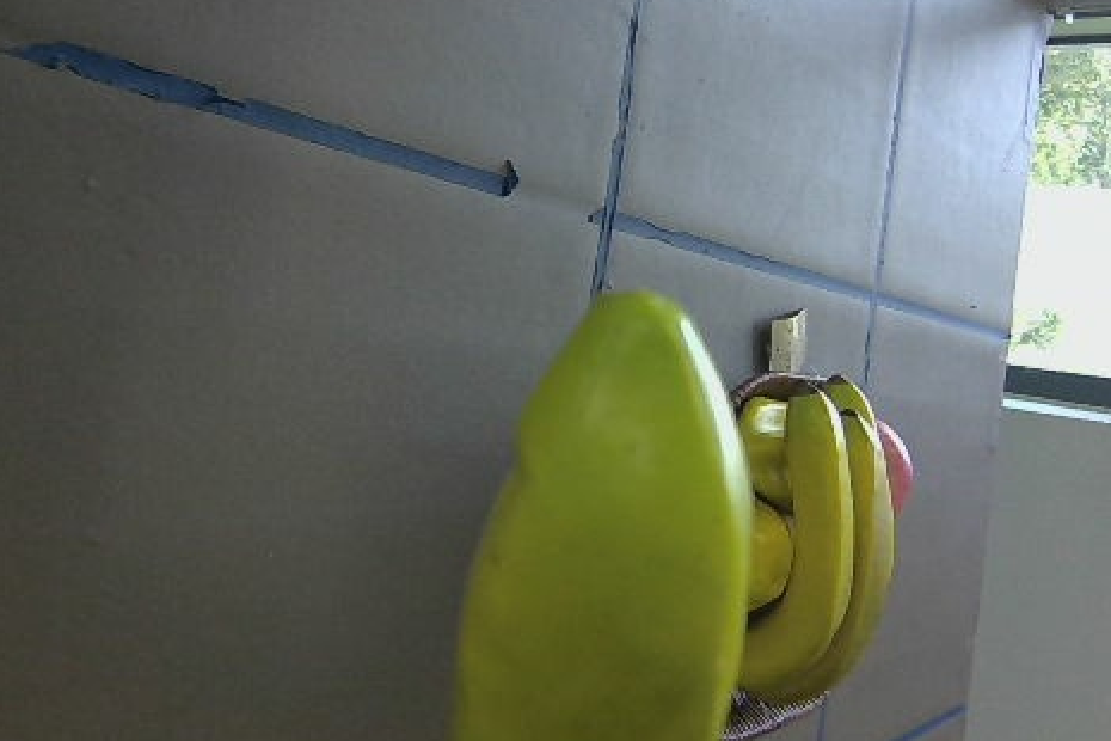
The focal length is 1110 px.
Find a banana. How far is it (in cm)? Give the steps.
Position in the image: (794, 632)
Opposite edges: (786, 683), (834, 410)
Apparent size = sqrt((834 - 786)**2 + (683 - 410)**2) = 277 px
True size ~ 16.0 cm
Depth = focal length * true size / apparent size = 1110 * 16.0 / 277 = 64.1 cm
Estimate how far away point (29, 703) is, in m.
0.38
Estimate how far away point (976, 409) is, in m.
1.15
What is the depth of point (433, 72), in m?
0.51
